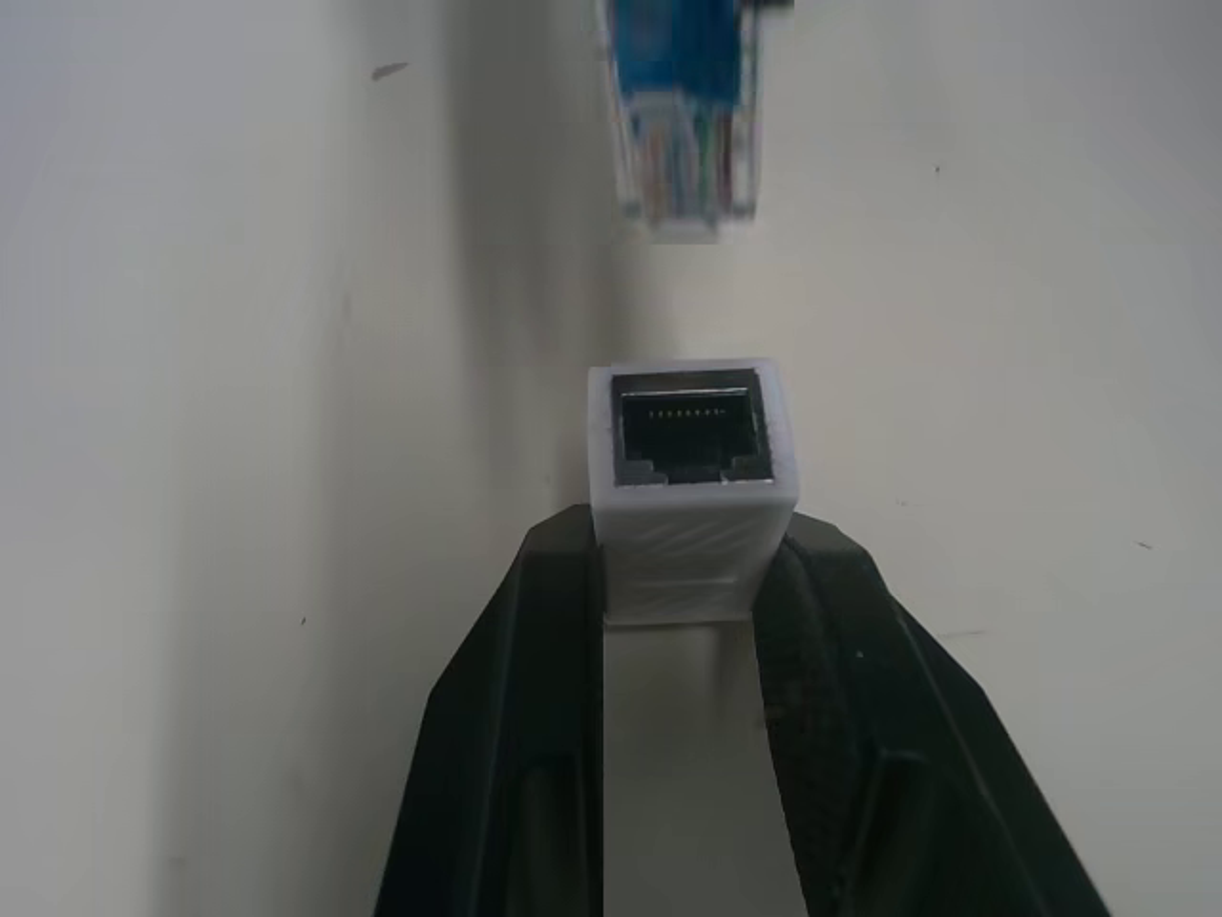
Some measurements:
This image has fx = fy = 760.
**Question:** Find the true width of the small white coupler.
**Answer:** Around 2.1 cm

